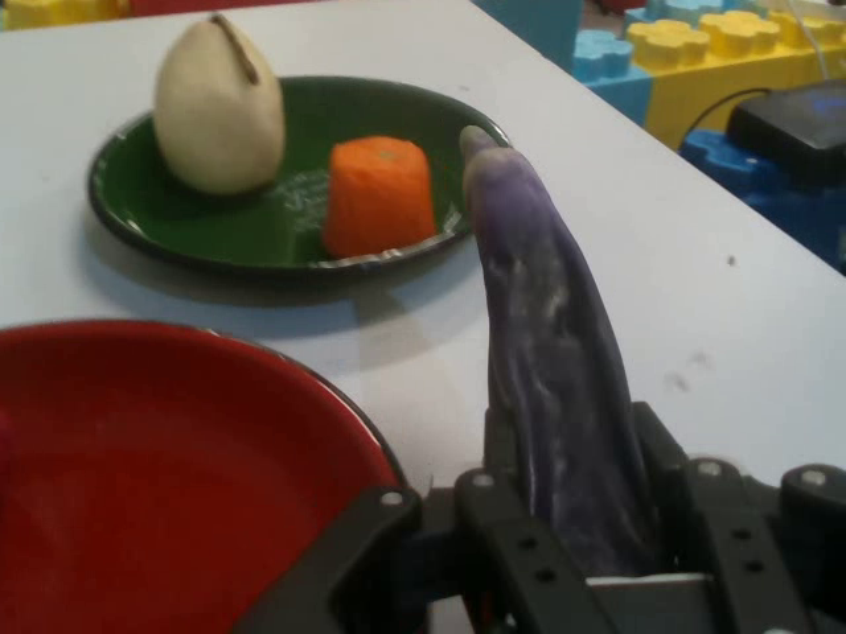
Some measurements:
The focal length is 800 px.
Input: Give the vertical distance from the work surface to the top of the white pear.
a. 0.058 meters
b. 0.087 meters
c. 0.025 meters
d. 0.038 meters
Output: b
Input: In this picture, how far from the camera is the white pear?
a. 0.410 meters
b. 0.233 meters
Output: a
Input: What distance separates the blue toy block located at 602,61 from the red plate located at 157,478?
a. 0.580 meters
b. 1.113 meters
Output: b
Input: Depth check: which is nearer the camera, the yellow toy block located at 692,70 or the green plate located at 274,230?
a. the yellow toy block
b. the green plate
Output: b
